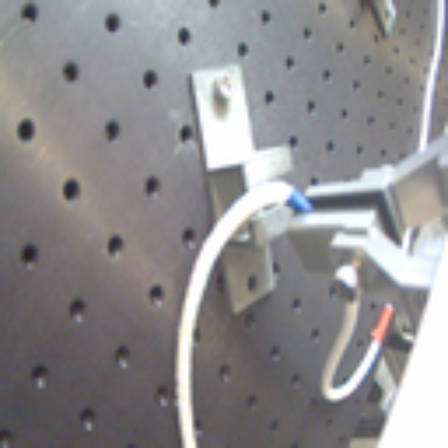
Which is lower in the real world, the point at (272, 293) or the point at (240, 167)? the point at (272, 293)
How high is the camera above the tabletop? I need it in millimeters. 140 millimeters
